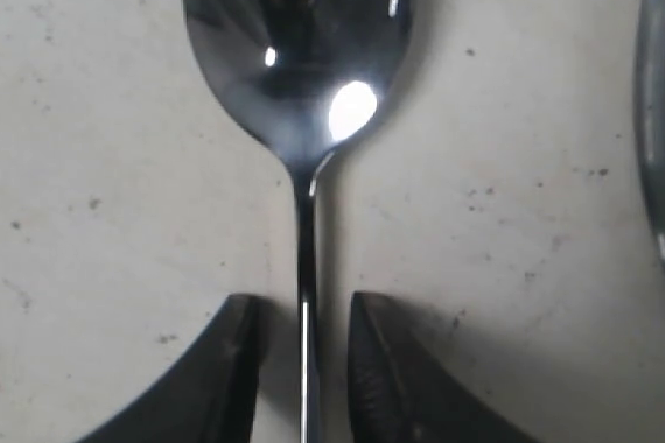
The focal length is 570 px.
From the fingertips, the distance to the spoon at pixel (301, 11) comes to 6.5 centimeters.
